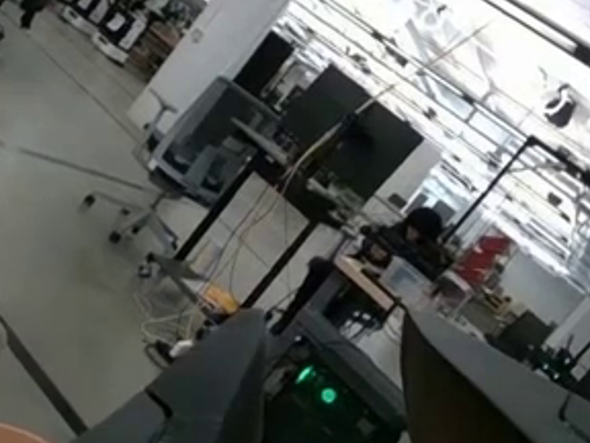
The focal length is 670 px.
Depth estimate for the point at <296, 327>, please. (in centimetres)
312.5 centimetres
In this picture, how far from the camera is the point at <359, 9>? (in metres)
5.194 metres
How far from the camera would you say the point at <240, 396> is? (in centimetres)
7.6 centimetres
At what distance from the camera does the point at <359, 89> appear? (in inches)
134.1 inches
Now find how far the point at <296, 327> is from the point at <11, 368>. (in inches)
51.3 inches
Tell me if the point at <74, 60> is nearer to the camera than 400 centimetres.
no
